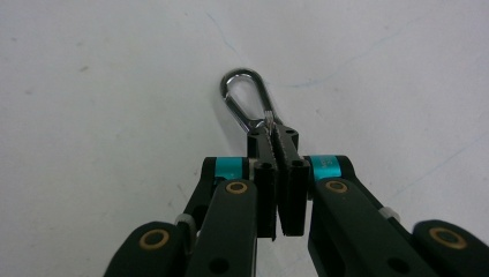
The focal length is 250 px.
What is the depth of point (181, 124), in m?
0.136
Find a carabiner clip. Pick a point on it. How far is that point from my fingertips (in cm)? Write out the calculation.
Where the fingertips would meet: pixel (264, 152), depth ~ 11.2 cm
Carabiner clip: pixel (240, 73), depth ~ 13.7 cm
Ahead = object depth - fingertip depth = 13.7 - 11.2 = 2.5 cm
Right of the fingertips ~ -1.1 cm
Down from the fingertips ~ -4.2 cm
Straight-line distance = sqrt(ahead**2 + right**2 + down**2) = sqrt(2.5**2 + (-1.1)**2 + (-4.2)**2) = 5.0 cm
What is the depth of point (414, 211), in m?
0.130
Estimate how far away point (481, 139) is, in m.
0.132
